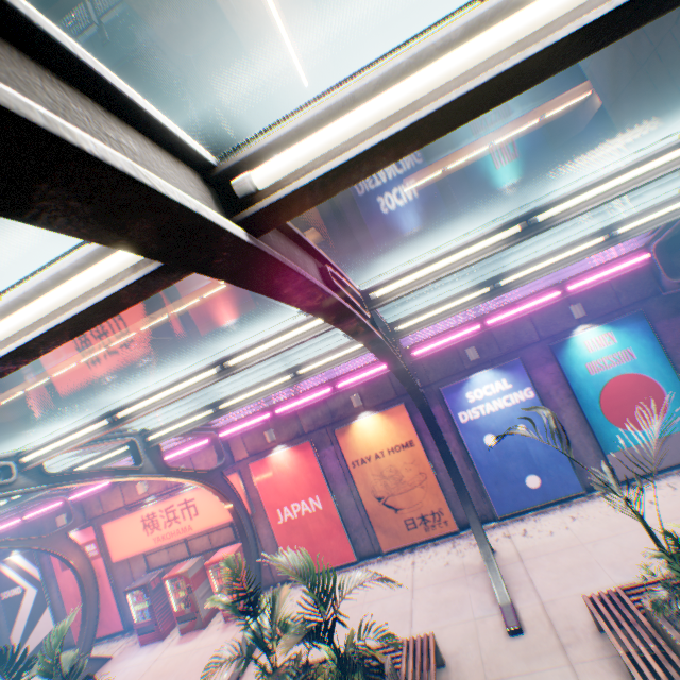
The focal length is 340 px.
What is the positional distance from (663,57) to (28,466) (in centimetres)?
1661

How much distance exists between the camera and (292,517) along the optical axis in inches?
481

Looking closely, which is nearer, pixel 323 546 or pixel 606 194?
pixel 606 194

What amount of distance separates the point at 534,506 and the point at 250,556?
9158 millimetres

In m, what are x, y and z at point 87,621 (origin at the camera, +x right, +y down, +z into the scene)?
(-9.11, 10.14, 12.27)

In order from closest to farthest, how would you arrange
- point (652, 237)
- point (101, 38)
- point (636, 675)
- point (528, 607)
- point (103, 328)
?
point (636, 675) < point (528, 607) < point (652, 237) < point (101, 38) < point (103, 328)

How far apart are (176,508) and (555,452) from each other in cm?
1354

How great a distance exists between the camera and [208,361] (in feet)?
125

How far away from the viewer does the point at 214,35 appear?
736 cm

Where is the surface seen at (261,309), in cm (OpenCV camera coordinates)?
(-815, -316, 3550)

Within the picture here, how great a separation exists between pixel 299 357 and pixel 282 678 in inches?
349

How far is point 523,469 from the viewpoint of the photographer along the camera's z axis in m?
10.5

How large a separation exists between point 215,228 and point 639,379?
1268cm

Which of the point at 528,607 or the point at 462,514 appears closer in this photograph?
the point at 528,607

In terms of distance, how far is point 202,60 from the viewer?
25.5 feet

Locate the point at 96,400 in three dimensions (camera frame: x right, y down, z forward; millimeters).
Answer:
(-28508, 7018, 39750)

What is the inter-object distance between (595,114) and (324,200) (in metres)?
21.5

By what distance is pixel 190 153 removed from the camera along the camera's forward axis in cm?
130

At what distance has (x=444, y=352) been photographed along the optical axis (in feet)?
37.0

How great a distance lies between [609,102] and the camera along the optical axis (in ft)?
33.8

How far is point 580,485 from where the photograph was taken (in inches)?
401

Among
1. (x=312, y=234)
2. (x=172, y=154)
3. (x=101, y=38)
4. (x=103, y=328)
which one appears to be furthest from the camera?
(x=103, y=328)

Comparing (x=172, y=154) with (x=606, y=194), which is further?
(x=606, y=194)
